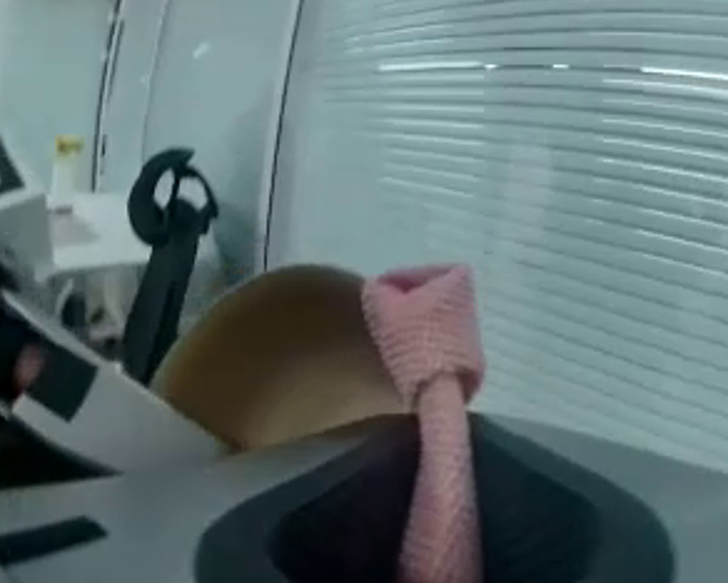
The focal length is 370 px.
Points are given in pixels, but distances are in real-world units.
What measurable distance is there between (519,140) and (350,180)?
0.280 meters

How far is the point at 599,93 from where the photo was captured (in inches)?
11.56

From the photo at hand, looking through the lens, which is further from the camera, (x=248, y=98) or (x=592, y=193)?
(x=248, y=98)

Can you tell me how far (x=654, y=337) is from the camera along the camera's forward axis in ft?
0.979

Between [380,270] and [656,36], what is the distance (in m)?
0.455

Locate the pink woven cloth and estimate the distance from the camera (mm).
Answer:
(430, 417), 98 mm

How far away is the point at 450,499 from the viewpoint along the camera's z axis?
0.088 metres

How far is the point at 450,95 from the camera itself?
16.52 inches

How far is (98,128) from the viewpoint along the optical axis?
262.2 centimetres

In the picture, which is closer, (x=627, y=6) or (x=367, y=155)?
(x=627, y=6)

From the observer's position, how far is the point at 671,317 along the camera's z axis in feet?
0.930

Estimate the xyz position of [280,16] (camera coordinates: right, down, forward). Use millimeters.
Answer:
(-191, -539, 641)

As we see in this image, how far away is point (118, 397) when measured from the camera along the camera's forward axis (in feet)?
0.352

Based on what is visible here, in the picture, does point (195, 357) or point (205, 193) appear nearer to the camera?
point (195, 357)

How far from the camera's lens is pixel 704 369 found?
10.45 inches

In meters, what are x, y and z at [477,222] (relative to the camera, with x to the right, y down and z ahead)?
(0.133, -0.080, 0.425)

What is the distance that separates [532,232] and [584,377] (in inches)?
6.65

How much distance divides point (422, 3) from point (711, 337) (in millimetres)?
538
